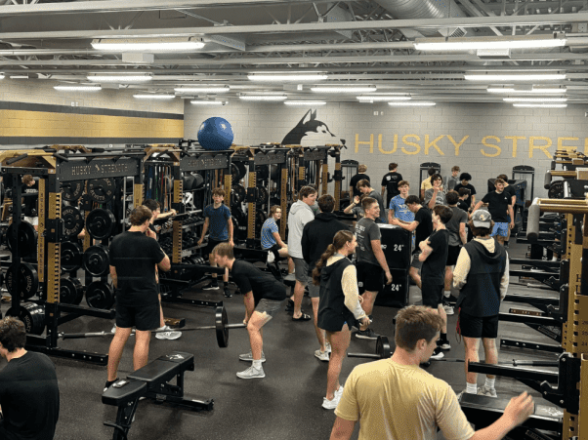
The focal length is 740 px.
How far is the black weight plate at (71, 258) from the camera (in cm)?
860.9
